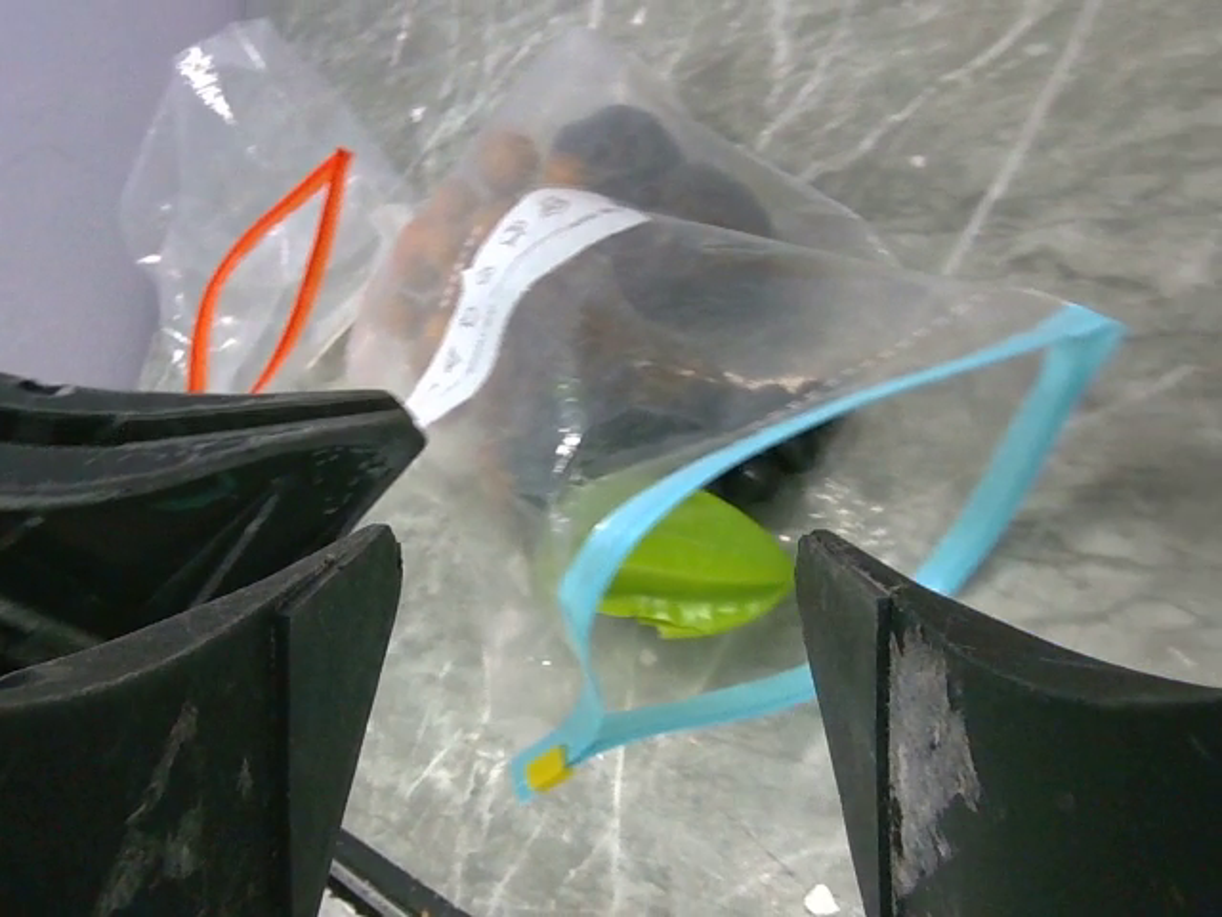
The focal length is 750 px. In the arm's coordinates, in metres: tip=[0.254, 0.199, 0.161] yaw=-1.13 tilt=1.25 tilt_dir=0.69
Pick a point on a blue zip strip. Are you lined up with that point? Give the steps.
Blue zip strip: at (1033, 430)
Going straight down, the gripper lands at: (864, 601)
Offset right in the image ≈ 0.062 m
Offset up in the image ≈ 0.048 m
Image right, in the arm's axes = (cos(yaw), sin(yaw)) = (cos(-1.13), sin(-1.13)) = (0.427, -0.904)
Image up, in the arm's axes = (-sin(yaw), cos(yaw)) = (0.904, 0.427)
Move = offset right × image right + offset up × image up = 0.062 × (0.427, -0.904) + 0.048 × (0.904, 0.427) = (0.070, -0.036) m
Goal = tip + move = (0.254, 0.199) + (0.070, -0.036) = (0.324, 0.163) m
Length of the move = √(0.070² + (-0.036)²) = 0.079 m
Lined up (within 0.02 m)? 0.079 ≥ 0.02, so no
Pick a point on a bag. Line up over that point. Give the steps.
Bag: at (541, 300)
Going straight down, the gripper lands at: (864, 601)
Offset right in the image ≈ -0.066 m
Offset up in the image ≈ 0.093 m
Image right, in the arm's axes = (cos(yaw), sin(yaw)) = (cos(-1.13), sin(-1.13)) = (0.427, -0.904)
Image up, in the arm's axes = (-sin(yaw), cos(yaw)) = (0.904, 0.427)
Move = offset right × image right + offset up × image up = -0.066 × (0.427, -0.904) + 0.093 × (0.904, 0.427) = (0.056, 0.099) m
Goal = tip + move = (0.254, 0.199) + (0.056, 0.099) = (0.310, 0.298) m
Length of the move = √(0.056² + 0.099²) = 0.114 m
Lined up already (within 0.02 m)? 0.114 ≥ 0.02, so no
